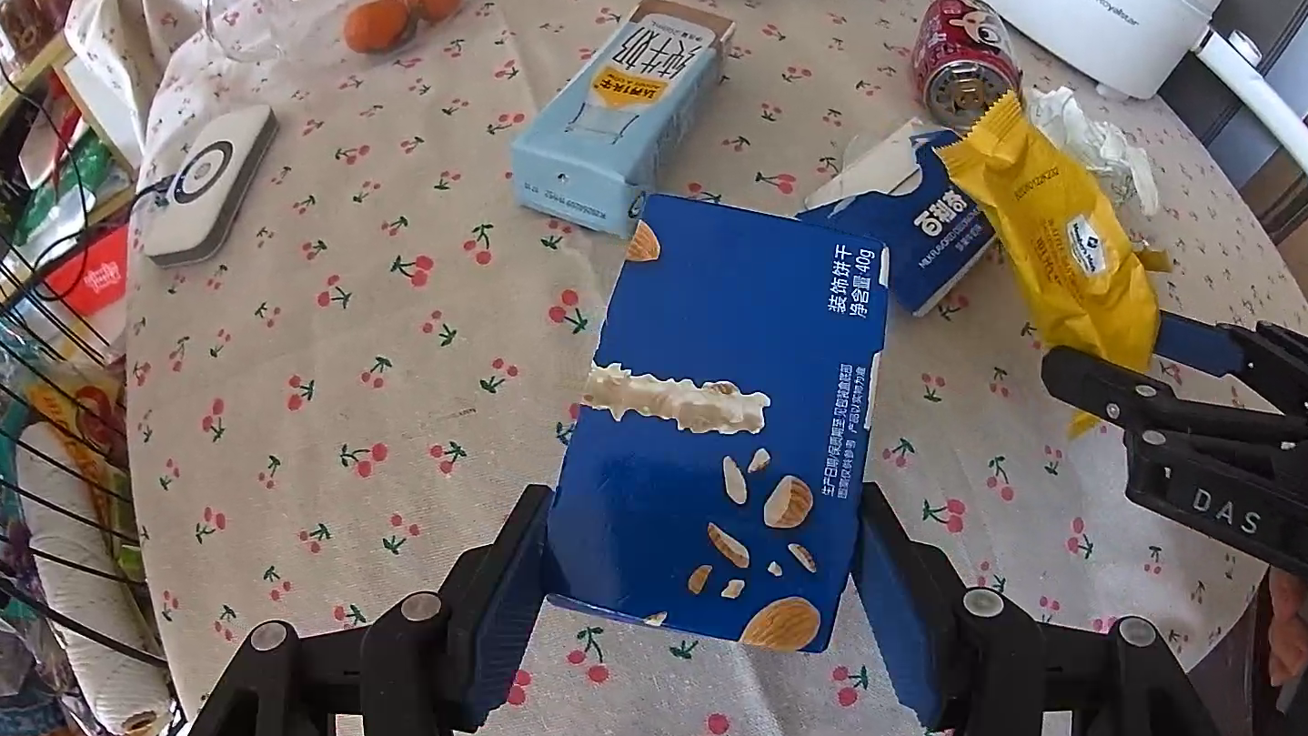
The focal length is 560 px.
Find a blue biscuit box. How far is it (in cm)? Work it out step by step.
Location: (723, 421)
Edges: (583, 393), (866, 452)
Size in pixels = √((866 - 583)² + (452 - 393)²) = 289 px
Physical size ≈ 6.0 cm
Depth = focal length × physical size / size in pixels = 560 × 6.0 / 289 = 11.6 cm
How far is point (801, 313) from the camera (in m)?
0.122
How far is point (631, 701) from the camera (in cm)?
13.7
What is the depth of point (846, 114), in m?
0.253
